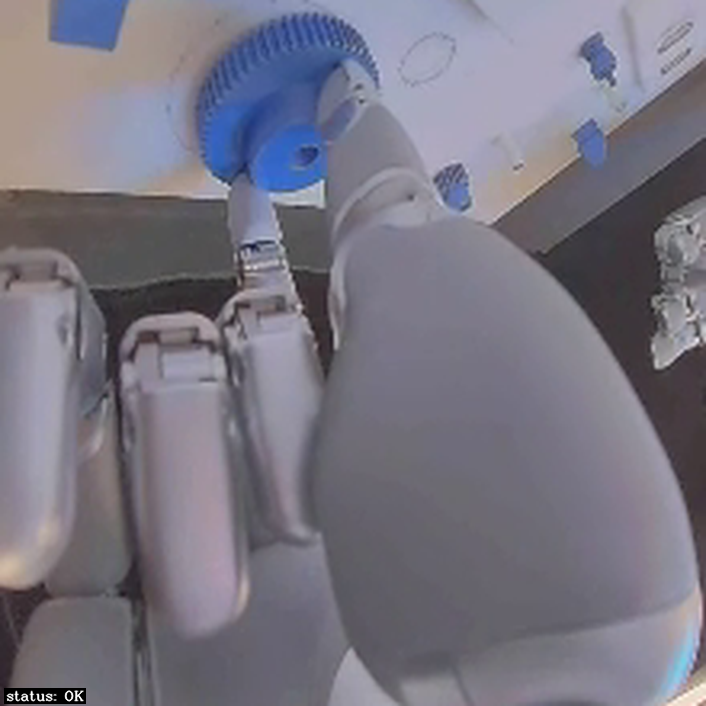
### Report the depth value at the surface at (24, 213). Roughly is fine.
Depth: 5 in.

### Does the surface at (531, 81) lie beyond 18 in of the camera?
nope

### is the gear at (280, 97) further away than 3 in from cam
yep

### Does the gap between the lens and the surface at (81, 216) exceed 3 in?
yep

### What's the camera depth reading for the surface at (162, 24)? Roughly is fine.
Looks like 4 in.

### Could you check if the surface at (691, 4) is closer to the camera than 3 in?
nope

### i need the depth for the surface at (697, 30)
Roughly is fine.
Approximately 7 in.

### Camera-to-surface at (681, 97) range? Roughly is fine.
The camera is 12 in from the surface at (681, 97).

